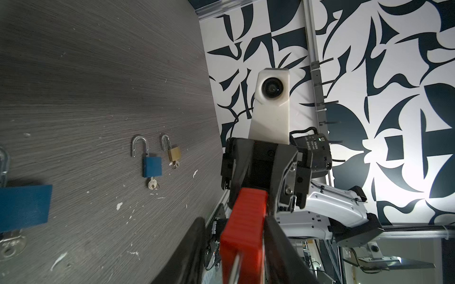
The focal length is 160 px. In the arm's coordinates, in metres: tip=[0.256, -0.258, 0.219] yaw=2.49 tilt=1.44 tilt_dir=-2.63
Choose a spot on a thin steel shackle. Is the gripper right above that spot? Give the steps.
Thin steel shackle: pixel (236, 266)
Where the gripper would land: (10, 246)
Error right in the picture: about -0.018 m (measured parallel to the ground, though from here the point appears right of the landing spot)
Error up in the picture: about -0.018 m
Picture right, in the arm's axes = (cos(yaw), sin(yaw)) = (cos(2.49), sin(2.49)) = (-0.795, 0.606)
Picture up, in the arm's axes = (-sin(yaw), cos(yaw)) = (-0.606, -0.795)
Move = error right * picture right + error up * picture up = -0.018 * (-0.795, 0.606) + (-0.018) * (-0.606, -0.795) = (0.025, 0.003) m
New position = tip + move = (0.256, -0.258) + (0.025, 0.003) = (0.281, -0.255) m
Length of the move = sqrt(0.025^2 + 0.003^2) = 0.025 m
Lined up (within 0.02 m)? 0.025 >= 0.02, so no
